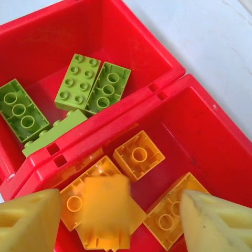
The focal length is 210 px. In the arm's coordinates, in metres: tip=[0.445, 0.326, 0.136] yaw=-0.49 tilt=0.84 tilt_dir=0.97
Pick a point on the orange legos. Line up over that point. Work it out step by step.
Orange legos: at (139, 155)
Going straight down, the gripper lands at: (111, 201)
Gap right in the image ~ 0.026 m
Gap up in the image ~ 0.040 m
Image right, in the arm's axes = (cos(yaw), sin(yaw)) = (cos(-0.49), sin(-0.49)) = (0.882, -0.471)
Image up, in the arm's axes = (-sin(yaw), cos(yaw)) = (0.471, 0.882)
Move = gap right * image right + gap up * image up = 0.026 * (0.882, -0.471) + 0.040 * (0.471, 0.882) = (0.042, 0.023) m
New position = tip + move = (0.445, 0.326) + (0.042, 0.023) = (0.487, 0.349) m
Length of the move = sqrt(0.042**2 + 0.023**2) = 0.048 m
Already lined up (within 0.02 m)? 0.048 >= 0.02, so no
